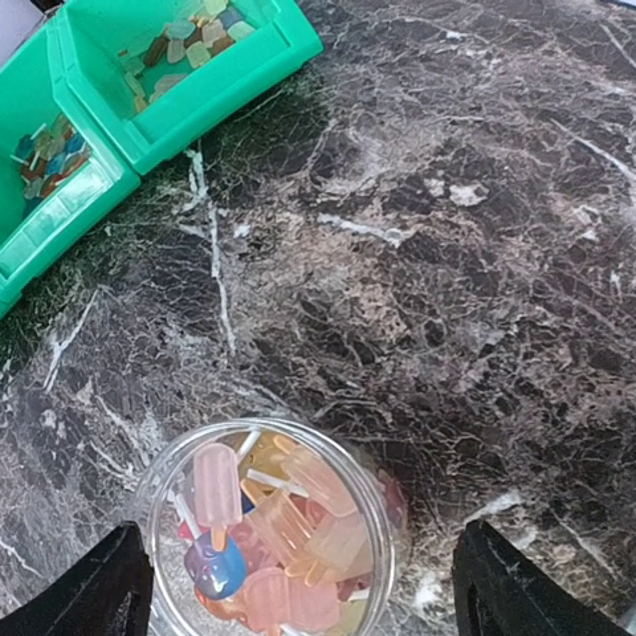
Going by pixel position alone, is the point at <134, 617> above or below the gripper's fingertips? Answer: Below.
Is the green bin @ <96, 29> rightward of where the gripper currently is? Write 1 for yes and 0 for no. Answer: 0
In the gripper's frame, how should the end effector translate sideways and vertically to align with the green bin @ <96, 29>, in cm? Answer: 15.7 centimetres left / 16.8 centimetres up.
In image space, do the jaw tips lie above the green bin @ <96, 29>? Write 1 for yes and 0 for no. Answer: 0.
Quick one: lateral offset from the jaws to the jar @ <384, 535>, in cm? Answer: 2.3 centimetres right.
